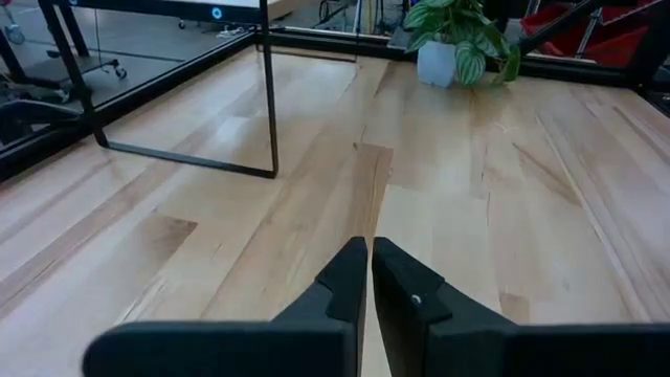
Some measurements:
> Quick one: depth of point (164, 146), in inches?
About 15 in
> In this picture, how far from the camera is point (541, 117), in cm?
About 46 cm
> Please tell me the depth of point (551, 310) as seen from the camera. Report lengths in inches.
About 9 in
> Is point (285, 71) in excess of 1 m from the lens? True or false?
False
